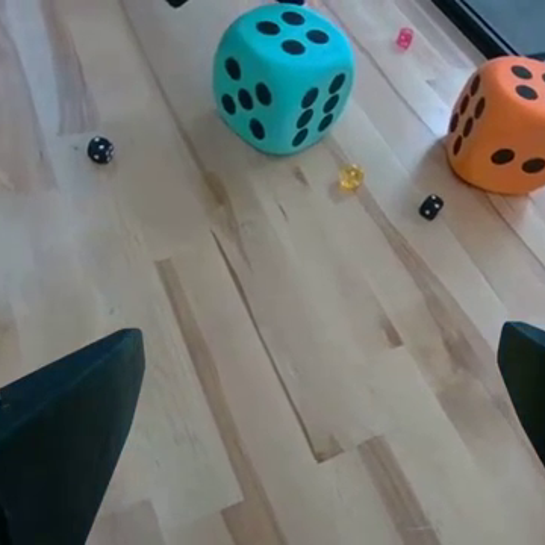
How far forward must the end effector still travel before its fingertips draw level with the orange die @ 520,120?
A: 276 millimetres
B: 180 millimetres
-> A
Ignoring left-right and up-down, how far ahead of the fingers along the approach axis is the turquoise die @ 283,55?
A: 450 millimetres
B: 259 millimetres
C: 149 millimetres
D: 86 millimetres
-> B
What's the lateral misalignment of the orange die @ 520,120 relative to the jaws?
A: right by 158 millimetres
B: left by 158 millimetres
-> A
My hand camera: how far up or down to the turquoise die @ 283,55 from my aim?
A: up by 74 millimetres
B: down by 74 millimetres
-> A
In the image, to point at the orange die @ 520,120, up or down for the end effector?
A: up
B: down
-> A
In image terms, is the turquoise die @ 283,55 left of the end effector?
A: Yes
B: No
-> A
